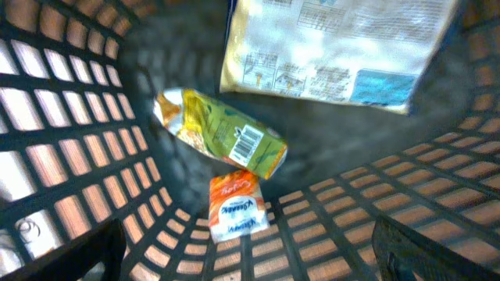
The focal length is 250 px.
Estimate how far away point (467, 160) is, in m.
0.219
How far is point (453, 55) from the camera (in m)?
0.284
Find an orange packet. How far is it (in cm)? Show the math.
Position in the image: (237, 213)
Edges: (210, 211), (262, 198)
Size in pixels = sqrt((262 - 210)^2 + (211 - 198)^2) = 54 px
True size: about 5.1 cm
Depth = focal length * true size / size in pixels = 250 * 5.1 / 54 = 23.6 cm
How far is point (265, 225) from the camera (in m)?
0.230
